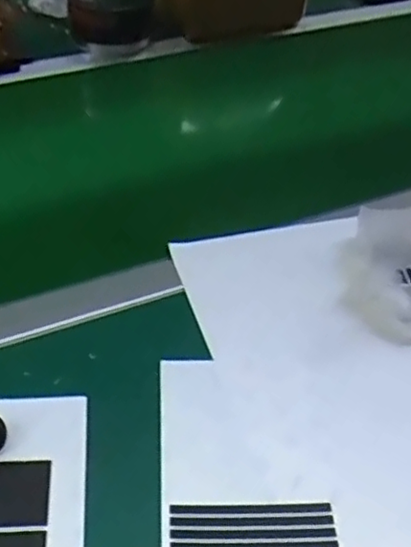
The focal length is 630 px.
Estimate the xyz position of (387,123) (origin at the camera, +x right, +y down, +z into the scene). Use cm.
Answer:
(33.6, -27.6, 122.8)

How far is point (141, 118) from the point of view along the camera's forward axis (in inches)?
41.06

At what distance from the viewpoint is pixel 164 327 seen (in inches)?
21.61

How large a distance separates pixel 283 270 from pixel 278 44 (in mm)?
641

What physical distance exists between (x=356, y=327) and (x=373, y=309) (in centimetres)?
2.0

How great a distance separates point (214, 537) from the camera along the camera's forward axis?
0.414 m

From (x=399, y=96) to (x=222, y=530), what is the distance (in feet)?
3.153

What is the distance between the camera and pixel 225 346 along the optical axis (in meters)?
0.532

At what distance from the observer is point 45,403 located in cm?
47.9

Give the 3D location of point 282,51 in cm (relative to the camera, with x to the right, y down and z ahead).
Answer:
(12.7, -37.0, 111.0)

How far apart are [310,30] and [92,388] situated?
74.6 centimetres

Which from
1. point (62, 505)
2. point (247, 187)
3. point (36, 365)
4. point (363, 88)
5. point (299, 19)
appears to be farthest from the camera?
point (247, 187)

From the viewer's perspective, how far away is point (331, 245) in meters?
0.601

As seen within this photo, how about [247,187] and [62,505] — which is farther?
[247,187]

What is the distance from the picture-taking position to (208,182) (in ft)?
4.176

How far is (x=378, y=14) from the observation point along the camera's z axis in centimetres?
104.7

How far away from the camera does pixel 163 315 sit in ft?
1.826

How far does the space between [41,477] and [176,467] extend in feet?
0.319

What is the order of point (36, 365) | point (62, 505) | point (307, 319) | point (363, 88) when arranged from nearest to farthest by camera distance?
point (62, 505)
point (36, 365)
point (307, 319)
point (363, 88)

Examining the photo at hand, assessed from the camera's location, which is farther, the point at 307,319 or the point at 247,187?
the point at 247,187

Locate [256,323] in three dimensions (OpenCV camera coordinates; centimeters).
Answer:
(4.4, 4.4, 55.1)

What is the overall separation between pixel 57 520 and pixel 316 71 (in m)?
0.935
